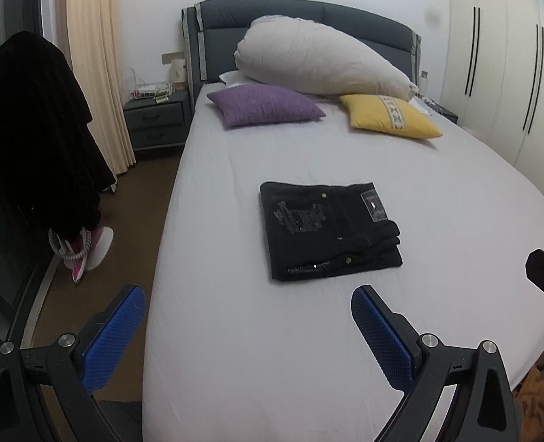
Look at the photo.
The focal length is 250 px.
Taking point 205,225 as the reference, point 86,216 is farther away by 50.2 centimeters.
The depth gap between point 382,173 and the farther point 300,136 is 19.2 centimeters.
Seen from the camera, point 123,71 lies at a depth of 194.2 centimeters.
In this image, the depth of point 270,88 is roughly 111.0 centimeters.
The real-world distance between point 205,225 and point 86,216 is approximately 93.0 centimeters.
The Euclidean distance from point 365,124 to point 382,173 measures 43.0 centimeters.
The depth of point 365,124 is 102.4 centimeters.
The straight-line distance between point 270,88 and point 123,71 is 195.4 centimeters.
